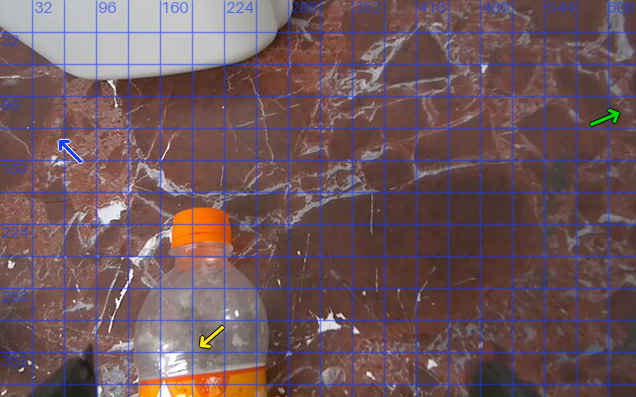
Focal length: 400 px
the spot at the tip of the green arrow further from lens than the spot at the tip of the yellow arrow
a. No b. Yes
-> b.
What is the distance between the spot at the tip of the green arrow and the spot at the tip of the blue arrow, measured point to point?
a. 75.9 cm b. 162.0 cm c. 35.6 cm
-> c.
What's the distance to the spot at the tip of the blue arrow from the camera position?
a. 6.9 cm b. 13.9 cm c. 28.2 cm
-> c.
